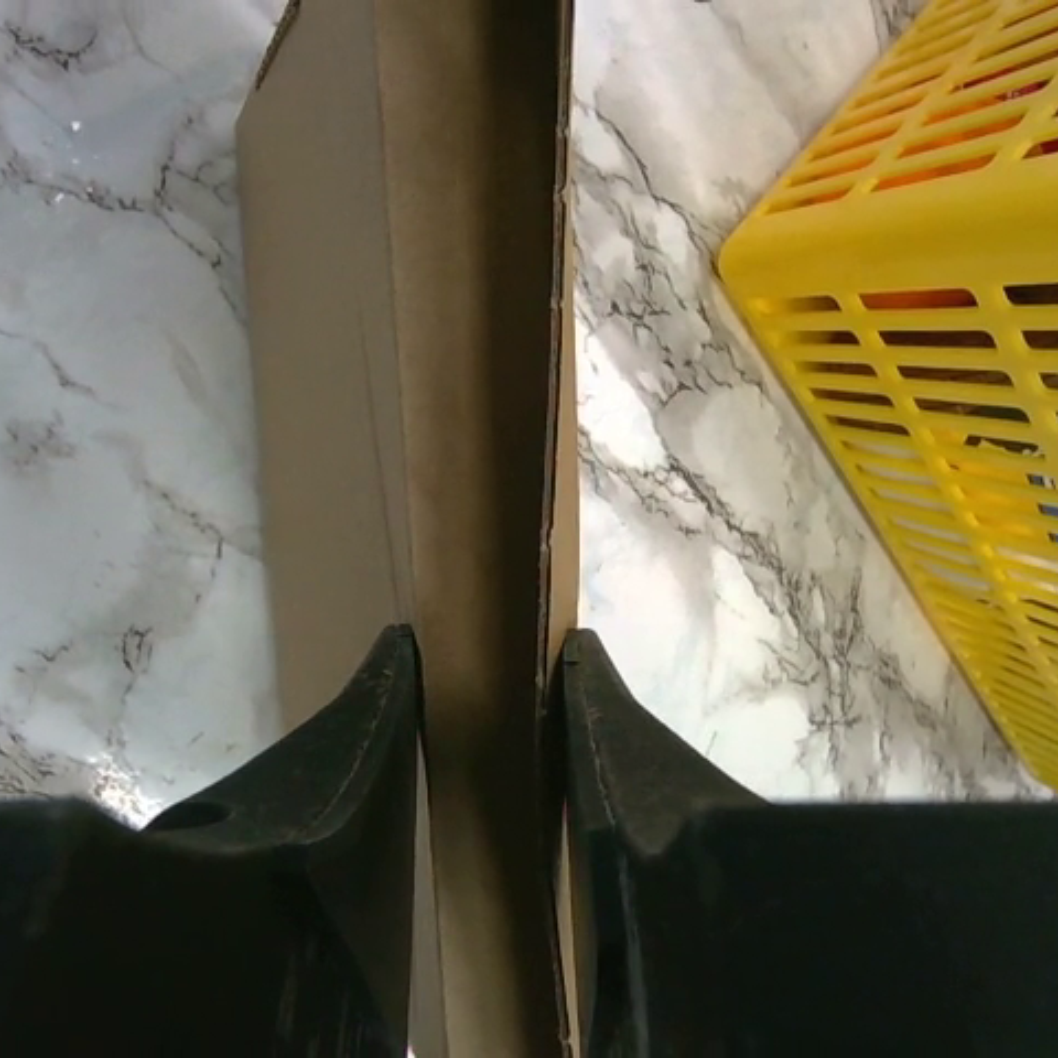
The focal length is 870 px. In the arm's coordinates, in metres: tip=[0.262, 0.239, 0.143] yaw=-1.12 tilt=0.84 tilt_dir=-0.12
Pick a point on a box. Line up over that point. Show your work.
Box: pixel (402, 131)
Spot straight below the gripper: (287, 531)
Offset right in the picture ≈ -0.017 m, after correcting for the viewing angle (in raw pixels, the point is right of the landing spot)
Offset up in the picture ≈ 0.079 m
Picture right, in the arm's axes = (cos(yaw), sin(yaw)) = (cos(-1.12), sin(-1.12)) = (0.436, -0.900)
Picture up, in the arm's axes = (-sin(yaw), cos(yaw)) = (0.900, 0.436)
Move = offset right * picture right + offset up * picture up = -0.017 * (0.436, -0.900) + 0.079 * (0.900, 0.436) = (0.064, 0.050) m
Goal = tip + move = (0.262, 0.239) + (0.064, 0.050) = (0.326, 0.289) m
Length of the move = sqrt(0.064^2 + 0.050^2) = 0.081 m
Lined up already (within 0.02 m)? 0.081 >= 0.02, so no
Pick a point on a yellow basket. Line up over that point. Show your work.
Yellow basket: pixel (979, 281)
Spot straight below the gripper: (287, 531)
Offset right in the picture ≈ 0.146 m
Offset up in the picture ≈ 0.067 m
Picture right, in the arm's axes = (cos(yaw), sin(yaw)) = (cos(-1.12), sin(-1.12)) = (0.436, -0.900)
Picture up, in the arm's axes = (-sin(yaw), cos(yaw)) = (0.900, 0.436)
Move = offset right * picture right + offset up * picture up = 0.146 * (0.436, -0.900) + 0.067 * (0.900, 0.436) = (0.124, -0.102) m
Goal = tip + move = (0.262, 0.239) + (0.124, -0.102) = (0.386, 0.137) m
Length of the move = sqrt(0.124^2 + (-0.102)^2) = 0.161 m
Lined up already (within 0.02 m)? 0.161 >= 0.02, so no
